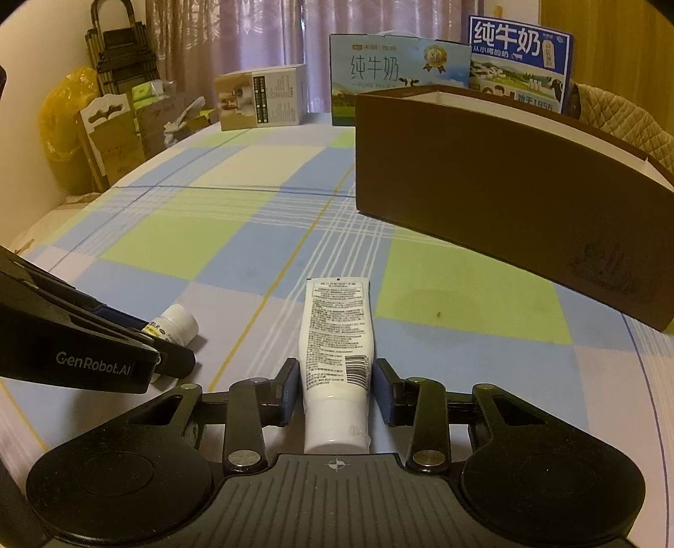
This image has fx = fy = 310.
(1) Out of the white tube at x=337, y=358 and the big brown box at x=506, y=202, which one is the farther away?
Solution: The big brown box.
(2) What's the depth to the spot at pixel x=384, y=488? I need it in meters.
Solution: 0.050 meters.
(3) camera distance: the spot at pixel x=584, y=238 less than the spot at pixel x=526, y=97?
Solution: Yes.
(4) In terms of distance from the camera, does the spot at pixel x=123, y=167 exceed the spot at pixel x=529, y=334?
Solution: Yes.
